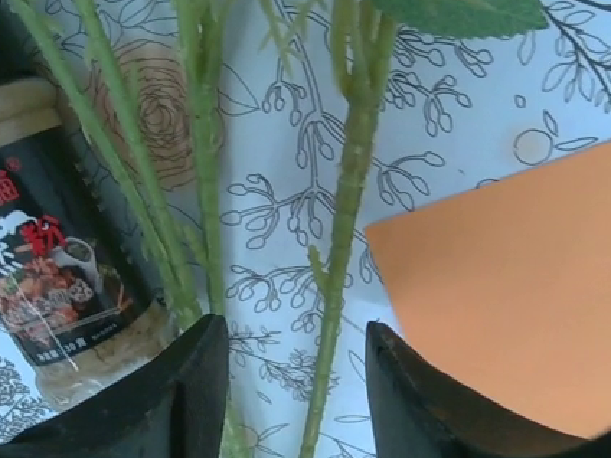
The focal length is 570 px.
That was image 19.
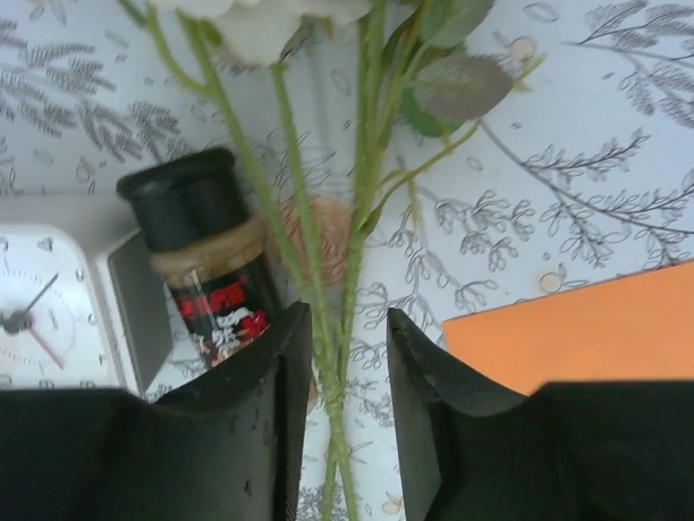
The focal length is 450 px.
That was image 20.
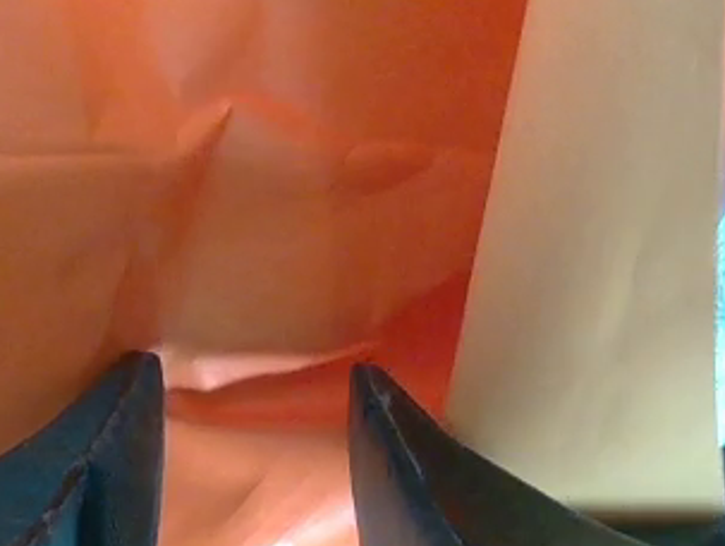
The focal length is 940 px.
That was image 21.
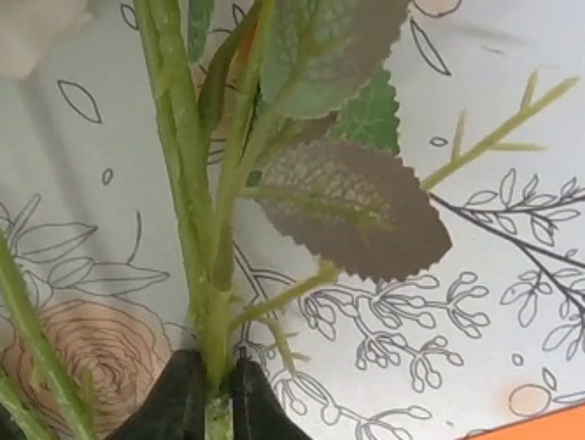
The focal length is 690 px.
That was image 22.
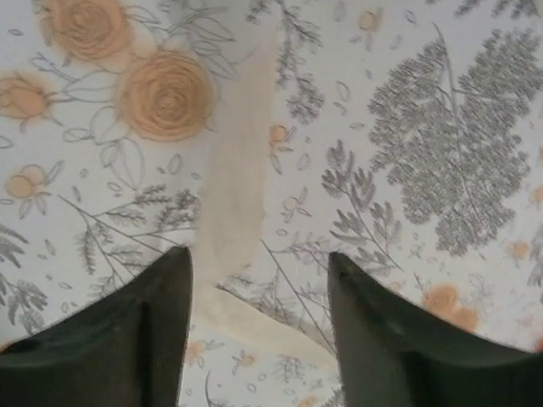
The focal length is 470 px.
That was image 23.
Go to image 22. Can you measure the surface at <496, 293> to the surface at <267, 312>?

~1.8 inches

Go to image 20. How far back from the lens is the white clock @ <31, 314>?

Maybe 6.5 inches.

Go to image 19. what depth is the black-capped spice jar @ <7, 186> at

4.9 inches from the camera.

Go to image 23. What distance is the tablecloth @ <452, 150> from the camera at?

It's about 10.4 inches away.

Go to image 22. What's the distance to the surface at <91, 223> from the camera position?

About 5.3 inches from the camera.

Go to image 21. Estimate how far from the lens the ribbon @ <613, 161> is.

It's 5.2 inches away.

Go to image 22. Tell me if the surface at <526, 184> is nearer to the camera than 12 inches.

yes

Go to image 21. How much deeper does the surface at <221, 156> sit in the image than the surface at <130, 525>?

My estimate is 1.2 inches.

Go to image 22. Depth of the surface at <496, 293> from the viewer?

5.7 inches, roughly.

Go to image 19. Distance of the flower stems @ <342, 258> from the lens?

Roughly 6.1 inches.

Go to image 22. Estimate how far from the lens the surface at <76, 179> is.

Roughly 5.1 inches.

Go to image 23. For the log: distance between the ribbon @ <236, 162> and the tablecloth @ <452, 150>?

Around 4.9 inches, point to point.

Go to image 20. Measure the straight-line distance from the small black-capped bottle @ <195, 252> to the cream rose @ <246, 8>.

About 2.9 inches, straight-line.

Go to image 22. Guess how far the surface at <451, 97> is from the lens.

Roughly 5.0 inches.

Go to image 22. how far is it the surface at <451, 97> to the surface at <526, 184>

roughly 0.9 inches

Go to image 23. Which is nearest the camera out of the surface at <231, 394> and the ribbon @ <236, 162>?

Looks like the ribbon @ <236, 162>.

